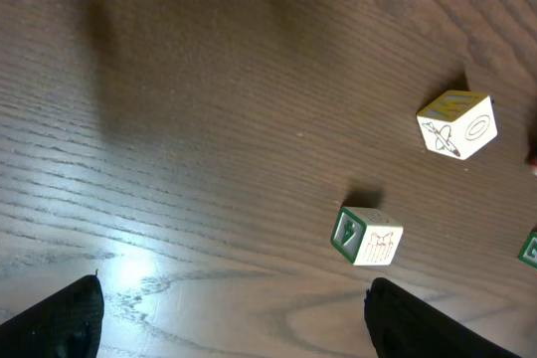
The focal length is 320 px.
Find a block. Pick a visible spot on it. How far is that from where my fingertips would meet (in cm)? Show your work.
Where the fingertips would meet: pixel (231, 294), depth ~ 9.5 cm
Block: pixel (456, 120), depth ~ 19.1 cm
Ahead = object depth - fingertip depth = 19.1 - 9.5 = 9.6 cm
Right of the fingertips ~ 13.4 cm
Down from the fingertips ~ -6.9 cm
Distance = sqrt(ahead**2 + right**2 + down**2) = sqrt(9.6**2 + 13.4**2 + (-6.9)**2) = 17.9 cm
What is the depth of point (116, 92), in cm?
16.1
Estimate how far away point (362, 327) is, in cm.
28.0
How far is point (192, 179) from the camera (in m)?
0.188
